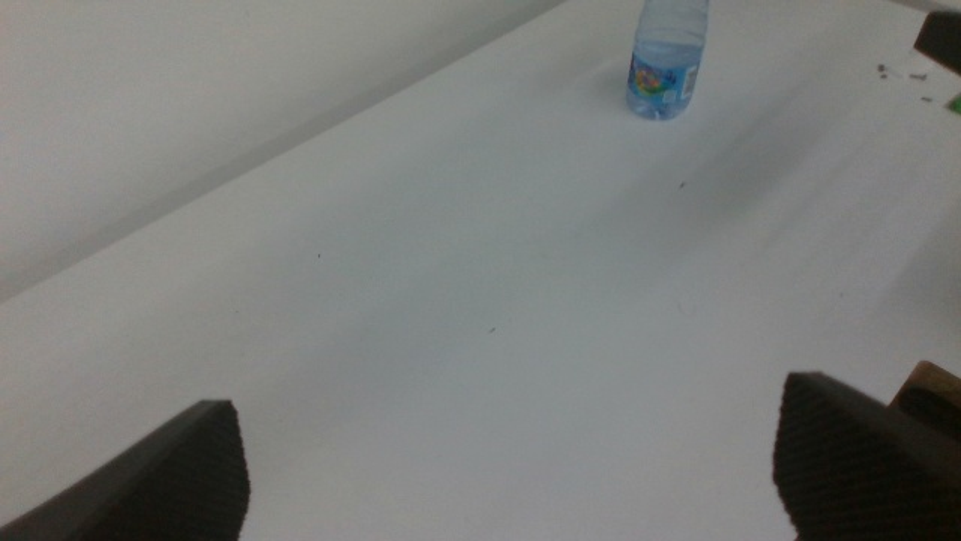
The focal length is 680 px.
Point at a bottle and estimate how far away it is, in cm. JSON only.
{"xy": [671, 24], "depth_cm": 61.6}
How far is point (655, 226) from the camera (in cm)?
56.6
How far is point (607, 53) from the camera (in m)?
0.728
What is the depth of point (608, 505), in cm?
42.4
